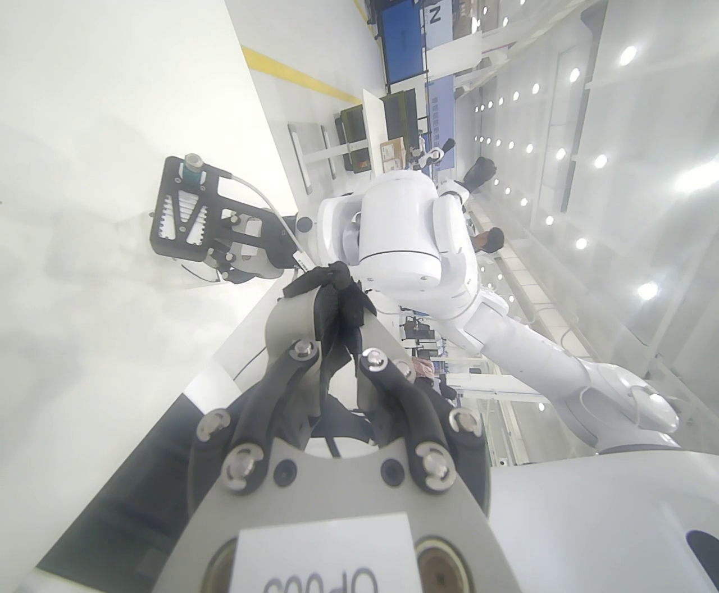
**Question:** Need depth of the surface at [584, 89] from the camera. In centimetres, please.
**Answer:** Around 410.7 cm

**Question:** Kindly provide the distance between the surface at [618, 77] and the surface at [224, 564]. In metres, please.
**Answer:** Around 6.213 m

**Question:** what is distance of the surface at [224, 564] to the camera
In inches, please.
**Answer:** Around 1.9 in

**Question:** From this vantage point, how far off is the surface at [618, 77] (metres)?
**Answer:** Around 3.620 m

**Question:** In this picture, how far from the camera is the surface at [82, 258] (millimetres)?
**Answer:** Around 232 mm

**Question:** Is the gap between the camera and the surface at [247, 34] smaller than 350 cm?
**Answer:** Yes

